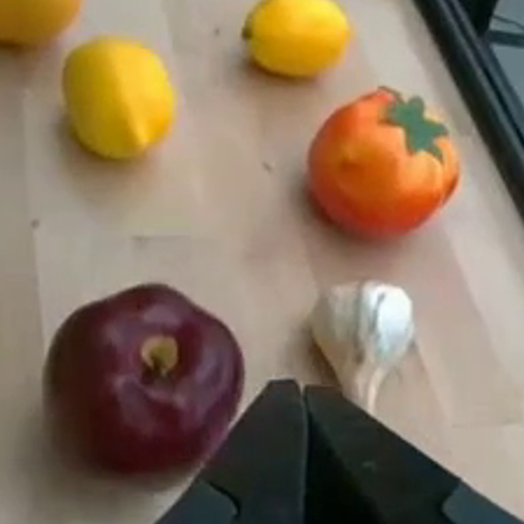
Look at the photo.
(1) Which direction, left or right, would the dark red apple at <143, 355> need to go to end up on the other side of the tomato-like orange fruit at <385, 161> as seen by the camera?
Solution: Right
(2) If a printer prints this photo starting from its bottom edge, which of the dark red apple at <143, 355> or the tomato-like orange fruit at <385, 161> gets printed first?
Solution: The dark red apple
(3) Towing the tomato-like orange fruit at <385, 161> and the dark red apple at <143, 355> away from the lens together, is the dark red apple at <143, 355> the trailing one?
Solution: Yes
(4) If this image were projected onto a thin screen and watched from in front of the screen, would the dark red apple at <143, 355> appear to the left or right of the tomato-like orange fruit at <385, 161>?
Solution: Left
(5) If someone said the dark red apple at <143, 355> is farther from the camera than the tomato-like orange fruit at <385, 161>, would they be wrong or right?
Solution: Wrong
